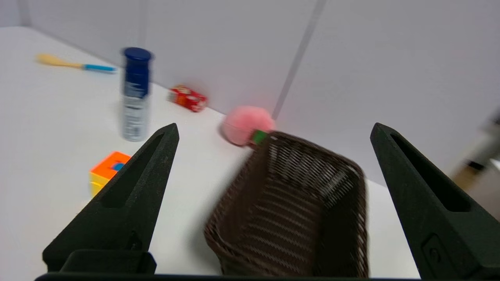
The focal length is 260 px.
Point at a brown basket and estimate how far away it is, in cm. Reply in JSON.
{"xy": [285, 230], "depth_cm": 43.8}
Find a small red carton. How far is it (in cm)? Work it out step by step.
Location: (183, 96)
Edge pixels: (169, 89), (205, 106)
Span in the image = sqrt((205 - 169)^2 + (106 - 89)^2) = 40 px
True span ≈ 10.3 cm
Distance = focal length * true span / span in the image = 260 * 10.3 / 40 = 67.0 cm
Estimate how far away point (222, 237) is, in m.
0.308
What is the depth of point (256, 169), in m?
0.434
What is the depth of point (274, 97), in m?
0.630
